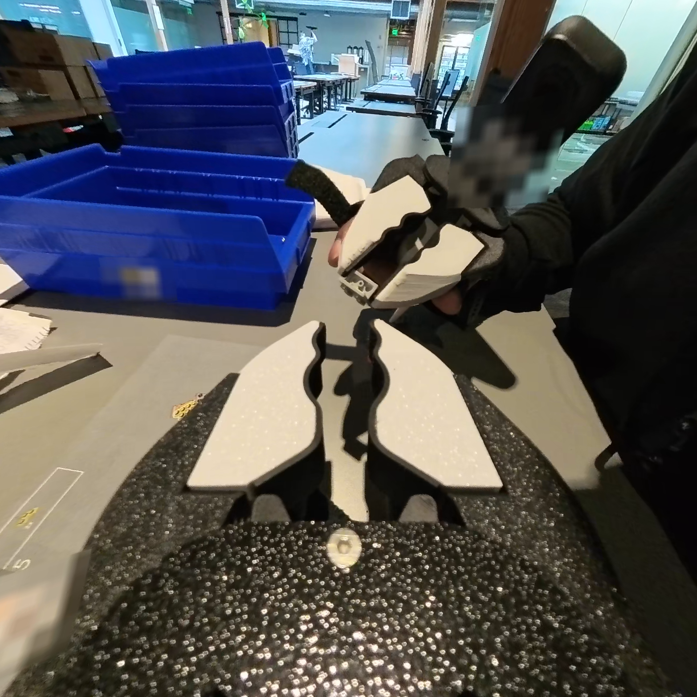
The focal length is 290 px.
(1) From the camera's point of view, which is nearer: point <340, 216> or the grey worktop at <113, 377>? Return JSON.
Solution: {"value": "point <340, 216>"}
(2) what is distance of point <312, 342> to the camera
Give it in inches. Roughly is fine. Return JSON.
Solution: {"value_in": 4}
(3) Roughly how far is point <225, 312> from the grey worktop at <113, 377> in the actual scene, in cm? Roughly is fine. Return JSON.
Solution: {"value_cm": 11}
